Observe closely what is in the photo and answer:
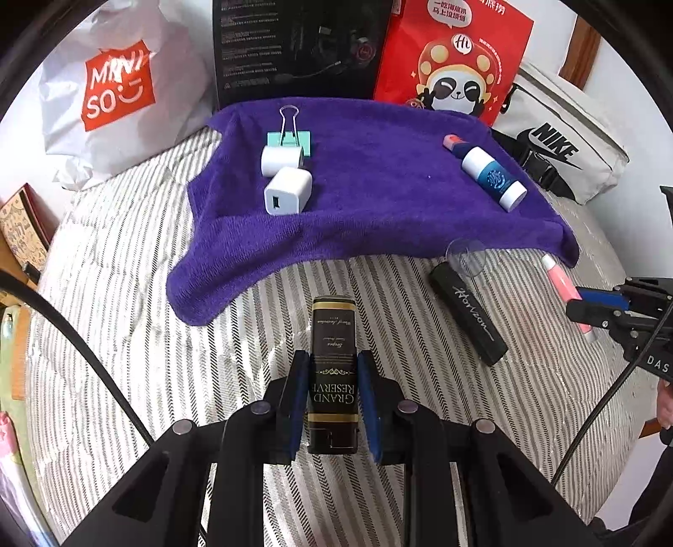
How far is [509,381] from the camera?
0.144 meters

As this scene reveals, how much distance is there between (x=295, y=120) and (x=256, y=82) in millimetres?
82

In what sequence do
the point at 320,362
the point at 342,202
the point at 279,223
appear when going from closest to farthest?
1. the point at 320,362
2. the point at 279,223
3. the point at 342,202

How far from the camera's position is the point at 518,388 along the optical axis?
141mm

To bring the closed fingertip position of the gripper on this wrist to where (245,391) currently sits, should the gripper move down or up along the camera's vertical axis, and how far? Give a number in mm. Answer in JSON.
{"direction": "down", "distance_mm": 20}

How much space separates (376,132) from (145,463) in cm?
34.3

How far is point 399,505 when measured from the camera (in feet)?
0.337

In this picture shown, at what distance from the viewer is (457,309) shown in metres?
0.158

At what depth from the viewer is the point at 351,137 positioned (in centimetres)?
25.3

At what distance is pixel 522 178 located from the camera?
22.9 cm

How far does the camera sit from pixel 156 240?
17.2cm

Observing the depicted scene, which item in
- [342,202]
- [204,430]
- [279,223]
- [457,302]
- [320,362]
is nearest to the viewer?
[204,430]

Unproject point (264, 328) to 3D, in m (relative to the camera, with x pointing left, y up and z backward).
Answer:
(0.040, -0.022, -0.149)

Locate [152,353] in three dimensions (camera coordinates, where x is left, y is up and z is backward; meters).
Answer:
(0.113, -0.039, -0.131)

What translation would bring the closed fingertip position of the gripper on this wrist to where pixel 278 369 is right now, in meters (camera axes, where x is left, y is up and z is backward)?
(0.030, -0.009, -0.008)

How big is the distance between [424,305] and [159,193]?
10.08 inches

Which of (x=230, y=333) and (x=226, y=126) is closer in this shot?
(x=230, y=333)

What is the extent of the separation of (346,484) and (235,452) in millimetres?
85

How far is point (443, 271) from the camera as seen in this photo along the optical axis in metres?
0.168

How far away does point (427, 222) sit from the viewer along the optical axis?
0.156 meters

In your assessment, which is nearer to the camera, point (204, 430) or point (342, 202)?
point (204, 430)

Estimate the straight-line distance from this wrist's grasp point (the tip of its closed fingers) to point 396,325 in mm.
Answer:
51

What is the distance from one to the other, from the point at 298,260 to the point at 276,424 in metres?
0.116

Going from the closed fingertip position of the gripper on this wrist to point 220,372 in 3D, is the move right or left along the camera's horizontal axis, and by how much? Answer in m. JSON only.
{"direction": "left", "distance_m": 0.064}

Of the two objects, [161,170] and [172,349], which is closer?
[172,349]

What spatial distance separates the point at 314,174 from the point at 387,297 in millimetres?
129

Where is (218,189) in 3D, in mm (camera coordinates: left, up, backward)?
(75, 68, -151)
